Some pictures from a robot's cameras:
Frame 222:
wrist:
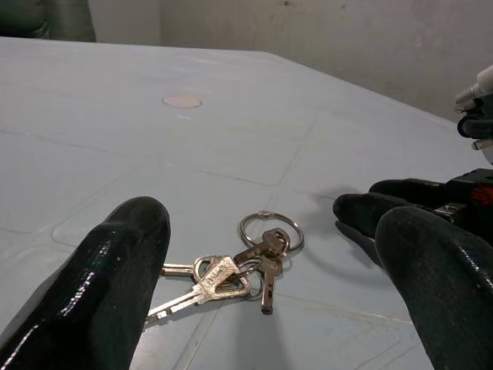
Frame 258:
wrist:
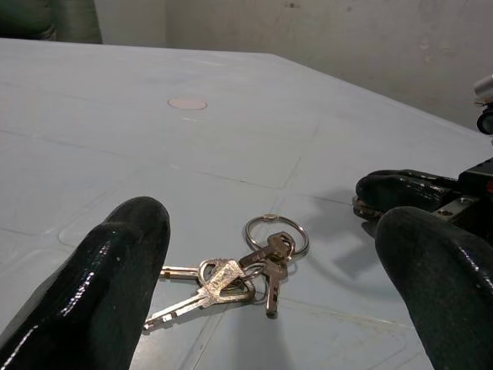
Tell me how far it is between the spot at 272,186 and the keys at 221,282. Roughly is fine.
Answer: 12 cm.
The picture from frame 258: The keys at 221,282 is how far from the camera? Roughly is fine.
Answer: 18 cm.
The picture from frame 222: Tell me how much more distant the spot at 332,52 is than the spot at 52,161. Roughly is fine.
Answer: 60 cm.
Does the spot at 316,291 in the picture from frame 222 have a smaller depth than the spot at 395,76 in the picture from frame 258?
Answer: Yes.
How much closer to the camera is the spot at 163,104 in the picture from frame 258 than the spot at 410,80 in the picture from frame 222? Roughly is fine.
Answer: 38 cm.
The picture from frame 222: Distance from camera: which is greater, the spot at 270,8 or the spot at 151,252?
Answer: The spot at 270,8.
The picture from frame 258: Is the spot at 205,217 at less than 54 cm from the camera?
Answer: Yes.
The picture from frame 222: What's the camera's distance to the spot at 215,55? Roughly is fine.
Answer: 76 cm.
